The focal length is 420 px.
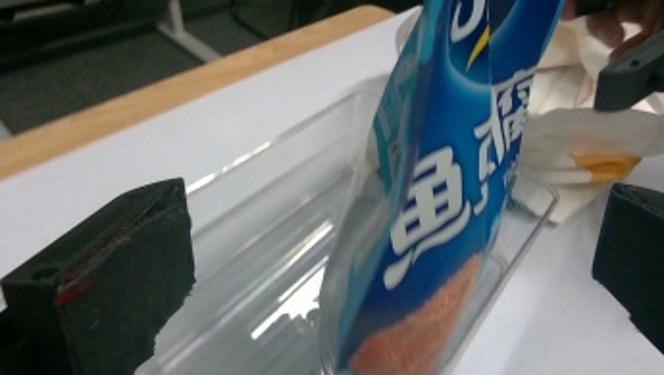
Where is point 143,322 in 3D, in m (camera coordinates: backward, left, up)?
(-0.077, 0.034, -0.024)

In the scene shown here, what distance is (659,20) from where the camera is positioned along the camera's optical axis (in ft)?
0.634

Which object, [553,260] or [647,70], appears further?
[553,260]

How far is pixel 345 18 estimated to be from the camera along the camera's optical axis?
0.637 meters

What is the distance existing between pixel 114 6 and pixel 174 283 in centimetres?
223.3

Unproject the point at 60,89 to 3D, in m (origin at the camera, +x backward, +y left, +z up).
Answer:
(-1.487, 0.937, 0.340)

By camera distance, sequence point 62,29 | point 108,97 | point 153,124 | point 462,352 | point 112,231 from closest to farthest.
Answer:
point 112,231
point 462,352
point 153,124
point 108,97
point 62,29

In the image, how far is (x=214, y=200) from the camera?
0.294 metres

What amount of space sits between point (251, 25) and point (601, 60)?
67.61 inches

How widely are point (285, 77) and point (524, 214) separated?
0.942ft

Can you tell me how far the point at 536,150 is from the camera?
316 millimetres

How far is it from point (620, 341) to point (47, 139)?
0.492m

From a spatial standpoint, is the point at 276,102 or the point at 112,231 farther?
the point at 276,102

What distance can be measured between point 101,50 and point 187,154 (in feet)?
5.322

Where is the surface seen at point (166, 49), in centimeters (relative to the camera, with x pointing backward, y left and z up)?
(-173.6, 67.4, 56.7)

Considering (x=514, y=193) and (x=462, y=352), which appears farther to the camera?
(x=514, y=193)

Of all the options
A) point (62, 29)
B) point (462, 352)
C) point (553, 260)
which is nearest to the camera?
point (462, 352)

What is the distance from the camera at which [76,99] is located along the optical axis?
1459 millimetres

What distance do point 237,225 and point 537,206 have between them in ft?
0.763

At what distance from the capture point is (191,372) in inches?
9.26

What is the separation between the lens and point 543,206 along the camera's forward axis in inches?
12.66

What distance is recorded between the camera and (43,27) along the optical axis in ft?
5.753

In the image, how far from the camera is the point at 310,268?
0.946 feet
